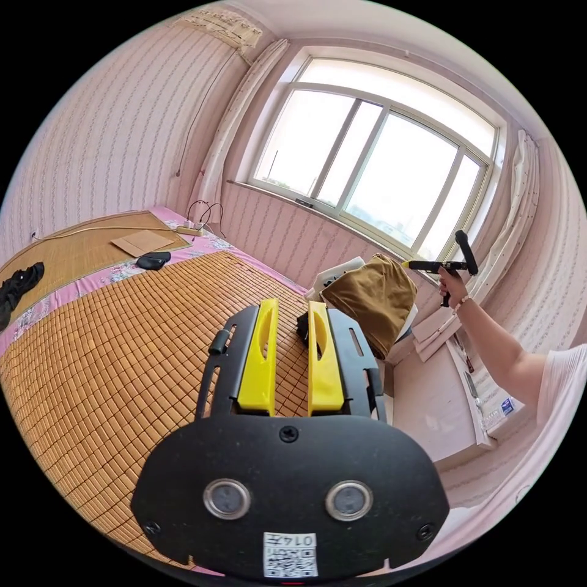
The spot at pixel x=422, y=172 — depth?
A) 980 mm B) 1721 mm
A
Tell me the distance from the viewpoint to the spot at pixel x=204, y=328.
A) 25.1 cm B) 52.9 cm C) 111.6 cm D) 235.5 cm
B
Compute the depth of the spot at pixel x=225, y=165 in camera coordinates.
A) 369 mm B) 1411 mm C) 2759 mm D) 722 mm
B
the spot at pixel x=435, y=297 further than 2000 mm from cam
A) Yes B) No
B
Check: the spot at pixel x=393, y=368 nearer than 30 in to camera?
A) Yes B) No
B
